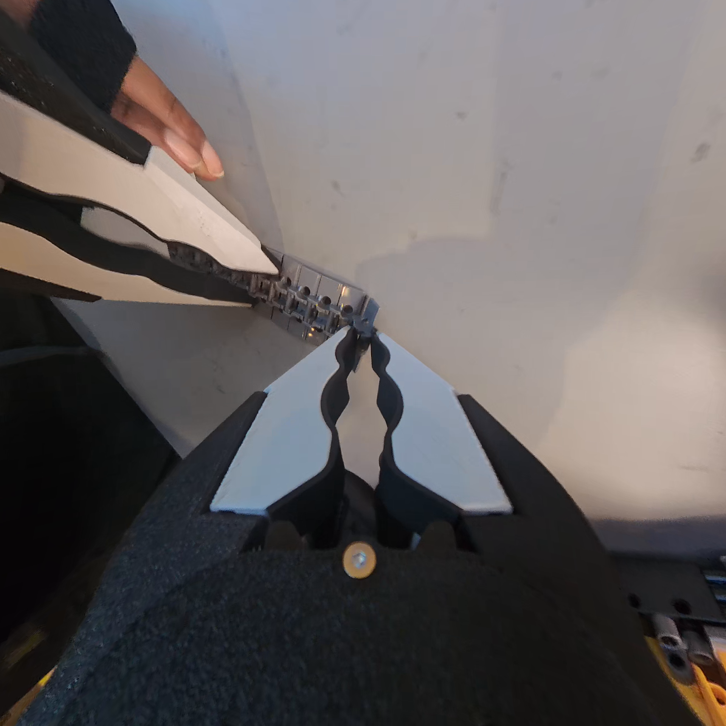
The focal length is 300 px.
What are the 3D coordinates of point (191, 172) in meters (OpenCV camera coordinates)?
(-0.080, -0.089, 0.143)

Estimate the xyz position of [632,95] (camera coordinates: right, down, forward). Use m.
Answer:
(0.082, -0.081, 0.092)

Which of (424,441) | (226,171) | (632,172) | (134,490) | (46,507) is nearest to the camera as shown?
(424,441)

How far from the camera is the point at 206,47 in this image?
0.126 meters

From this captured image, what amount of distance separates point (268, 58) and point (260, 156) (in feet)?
0.110

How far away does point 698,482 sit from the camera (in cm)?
13.3

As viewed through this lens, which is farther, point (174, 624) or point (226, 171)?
point (226, 171)

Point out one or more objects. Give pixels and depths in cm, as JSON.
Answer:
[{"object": "strip", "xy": [314, 298], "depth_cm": 15.6}]

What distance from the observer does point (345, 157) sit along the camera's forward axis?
0.127 m

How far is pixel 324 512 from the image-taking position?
0.248 feet

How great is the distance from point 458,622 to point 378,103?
6.03 inches

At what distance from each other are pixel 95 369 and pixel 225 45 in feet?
0.810

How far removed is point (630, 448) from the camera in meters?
0.137

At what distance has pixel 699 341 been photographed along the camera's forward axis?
0.367 ft

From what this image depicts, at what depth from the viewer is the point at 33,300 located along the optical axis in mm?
233

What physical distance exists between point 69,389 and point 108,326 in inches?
2.29

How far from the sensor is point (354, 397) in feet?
0.589

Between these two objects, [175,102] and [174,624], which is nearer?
[174,624]
